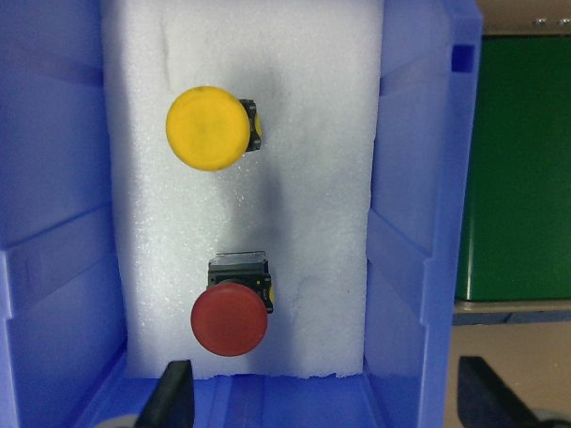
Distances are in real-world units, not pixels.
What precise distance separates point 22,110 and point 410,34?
184 millimetres

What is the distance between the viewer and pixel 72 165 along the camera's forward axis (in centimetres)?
23.7

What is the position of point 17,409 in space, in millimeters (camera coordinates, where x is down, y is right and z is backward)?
(88, -120, -194)

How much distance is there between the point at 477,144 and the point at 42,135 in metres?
0.226

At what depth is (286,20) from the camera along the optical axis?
262mm

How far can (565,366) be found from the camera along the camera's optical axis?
0.346 meters

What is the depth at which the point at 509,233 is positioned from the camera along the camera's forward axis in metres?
0.250

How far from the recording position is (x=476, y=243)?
25.1cm

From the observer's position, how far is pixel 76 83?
0.782ft

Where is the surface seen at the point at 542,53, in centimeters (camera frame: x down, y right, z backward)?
(-8.7, 13.9, -23.3)

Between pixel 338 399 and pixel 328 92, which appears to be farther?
pixel 338 399

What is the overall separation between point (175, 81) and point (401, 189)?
0.151 meters

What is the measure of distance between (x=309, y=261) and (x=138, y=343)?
12.9 centimetres

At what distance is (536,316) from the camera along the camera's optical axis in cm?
33.7

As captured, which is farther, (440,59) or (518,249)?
(518,249)

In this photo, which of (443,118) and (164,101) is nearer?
(443,118)

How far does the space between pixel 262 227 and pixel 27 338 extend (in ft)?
0.466

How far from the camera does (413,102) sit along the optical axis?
209 mm

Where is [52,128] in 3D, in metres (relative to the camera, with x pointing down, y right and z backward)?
(-0.043, -0.116, -0.218)

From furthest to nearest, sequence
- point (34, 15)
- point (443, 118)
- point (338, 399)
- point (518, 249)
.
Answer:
point (338, 399), point (518, 249), point (34, 15), point (443, 118)

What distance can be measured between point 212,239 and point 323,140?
96 mm

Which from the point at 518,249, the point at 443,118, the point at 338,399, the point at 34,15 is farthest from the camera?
the point at 338,399

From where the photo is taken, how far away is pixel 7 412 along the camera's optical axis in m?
0.193
